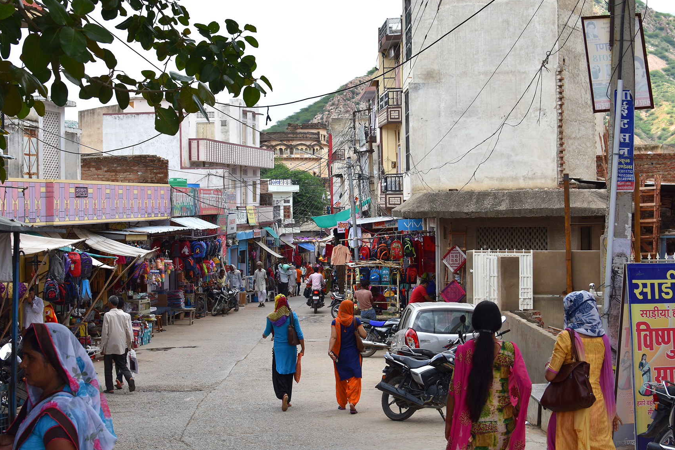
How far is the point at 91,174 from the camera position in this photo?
27.3m

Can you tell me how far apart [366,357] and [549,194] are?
7014 mm

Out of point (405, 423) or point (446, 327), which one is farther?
point (446, 327)

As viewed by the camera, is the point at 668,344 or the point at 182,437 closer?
the point at 668,344

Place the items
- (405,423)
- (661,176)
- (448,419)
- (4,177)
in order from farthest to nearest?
(661,176)
(405,423)
(4,177)
(448,419)

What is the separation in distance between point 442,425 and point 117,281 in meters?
11.1

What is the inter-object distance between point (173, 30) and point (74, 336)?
110 inches

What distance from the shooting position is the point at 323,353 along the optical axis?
15.9 m

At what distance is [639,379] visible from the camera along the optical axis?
5724 millimetres

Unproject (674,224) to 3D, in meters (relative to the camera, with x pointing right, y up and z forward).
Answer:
(9.87, 0.02, 20.65)

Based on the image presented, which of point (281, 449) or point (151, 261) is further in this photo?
point (151, 261)

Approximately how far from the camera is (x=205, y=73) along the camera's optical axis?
4.79 metres

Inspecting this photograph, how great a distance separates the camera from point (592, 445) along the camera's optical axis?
5.03 meters

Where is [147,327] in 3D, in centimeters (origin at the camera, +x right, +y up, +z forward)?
(-494, -266, 1809)

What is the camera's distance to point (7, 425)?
6044 mm

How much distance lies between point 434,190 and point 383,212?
15.6 metres

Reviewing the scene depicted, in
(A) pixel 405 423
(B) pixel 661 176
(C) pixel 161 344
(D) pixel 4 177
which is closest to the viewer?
(D) pixel 4 177

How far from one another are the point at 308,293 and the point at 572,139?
11.9m

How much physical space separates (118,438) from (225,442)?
137 centimetres

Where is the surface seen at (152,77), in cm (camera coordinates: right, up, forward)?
(-136, 108, 508)

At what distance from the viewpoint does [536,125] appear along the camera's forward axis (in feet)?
66.3

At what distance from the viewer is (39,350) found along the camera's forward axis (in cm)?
336

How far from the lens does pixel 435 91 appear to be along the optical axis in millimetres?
20610
